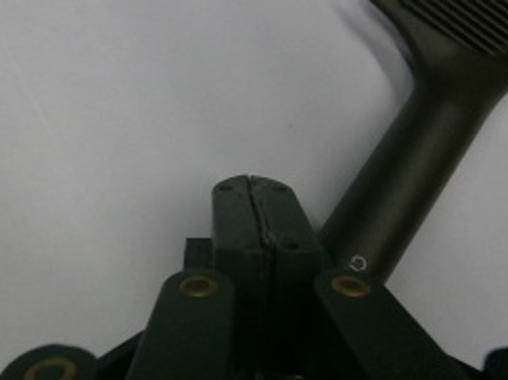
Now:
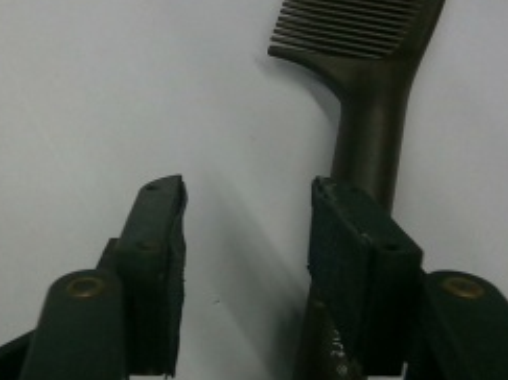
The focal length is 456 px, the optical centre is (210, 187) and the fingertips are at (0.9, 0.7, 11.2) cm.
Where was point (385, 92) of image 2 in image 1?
[469, 91]
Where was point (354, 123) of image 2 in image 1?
[418, 115]
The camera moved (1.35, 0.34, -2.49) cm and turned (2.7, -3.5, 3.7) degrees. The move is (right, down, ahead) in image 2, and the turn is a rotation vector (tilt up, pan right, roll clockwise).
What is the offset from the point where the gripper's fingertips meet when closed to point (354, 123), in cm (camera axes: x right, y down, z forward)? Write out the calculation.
Same point in image 1: (418, 115)
Lens distortion: small
Corrected for the turn = (418, 115) rotated by (-2.7, 3.5, -3.7) degrees = (446, 121)
Parallax in x = 446 − 354 = 92 px
Pixels from centre = 446 − 210 = 236 px
Depth = (focal length × move right − pixels from centre × move ahead) ÷ parallax = (456 × 1.35 − 236 × (-2.49)) ÷ 92 = (615.6 − (-587.64)) ÷ 92 = 1203.24 ÷ 92 = 13.1 cm
Right of the camera = (x − centre x) × depth ÷ focal length = (354 − 210) × 13.1 ÷ 456 = 4.1 cm
Down from the camera = (y − centre y) × depth ÷ focal length = (123 − 187) × 13.1 ÷ 456 = -1.8 cm
Offset = (right, down, depth) − fingertips = (4.1, -1.8, 13.1) − (0.9, 0.7, 11.2) = (3.2, -2.5, 1.9) cm
Would the fingertips close on that exact spot? no
